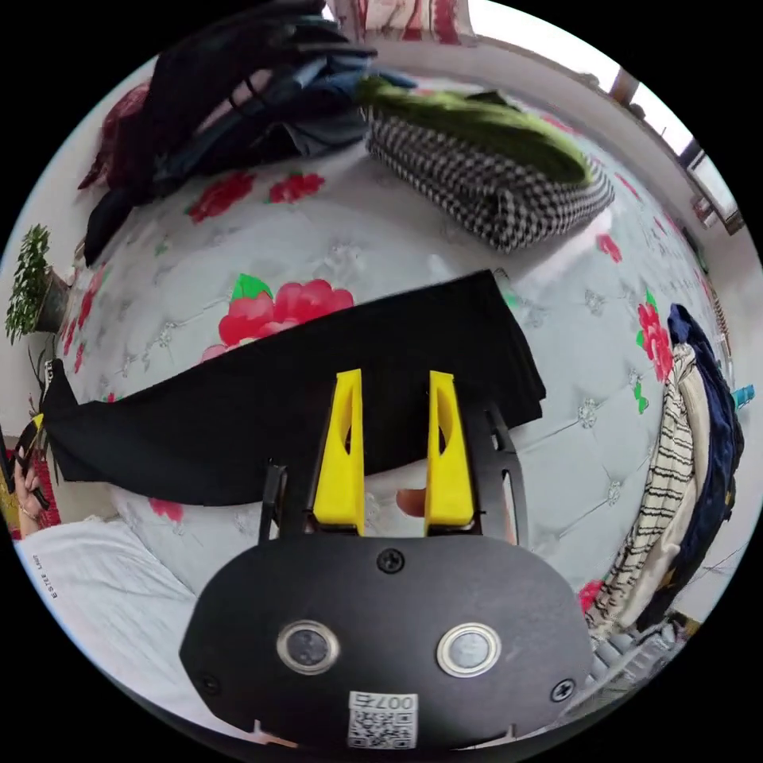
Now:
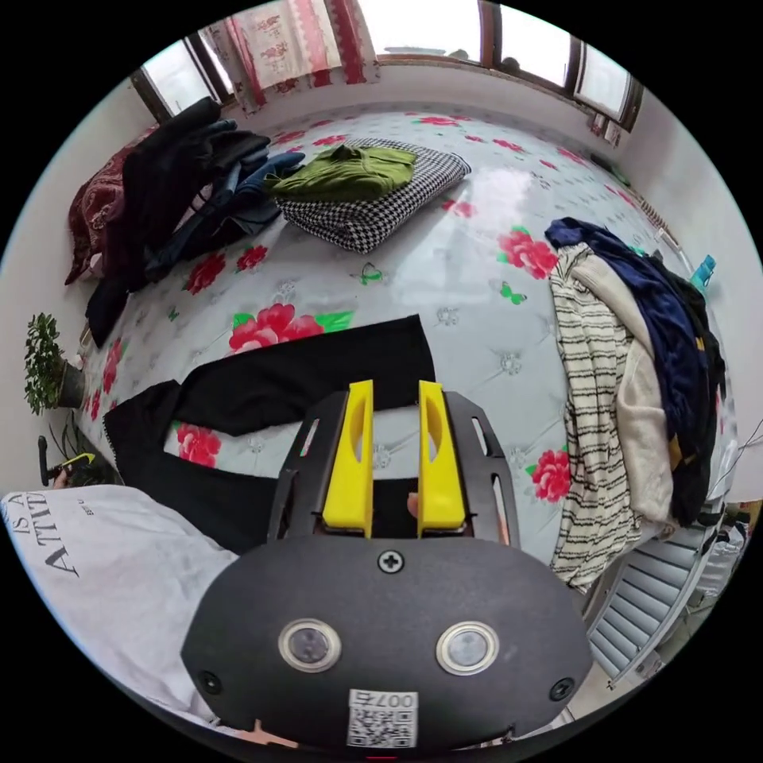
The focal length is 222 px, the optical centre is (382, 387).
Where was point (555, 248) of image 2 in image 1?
[672, 343]
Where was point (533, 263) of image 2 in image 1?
[658, 357]
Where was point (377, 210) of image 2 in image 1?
[558, 199]
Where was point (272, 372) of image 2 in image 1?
[289, 424]
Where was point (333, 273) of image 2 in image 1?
[439, 260]
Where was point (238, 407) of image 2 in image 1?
[221, 457]
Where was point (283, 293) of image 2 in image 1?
[337, 264]
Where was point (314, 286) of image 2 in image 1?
[400, 272]
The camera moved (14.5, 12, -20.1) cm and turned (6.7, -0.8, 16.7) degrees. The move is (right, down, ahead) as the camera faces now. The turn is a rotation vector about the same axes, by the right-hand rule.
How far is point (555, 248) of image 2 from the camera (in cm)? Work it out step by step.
Same point in image 1: (672, 343)
Lens distortion: too large to triangulate
Depth by eye ≈ 44.4 cm
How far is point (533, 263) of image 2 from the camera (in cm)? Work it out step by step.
Same point in image 1: (658, 357)
Lens distortion: too large to triangulate
Depth by eye ≈ 43.6 cm
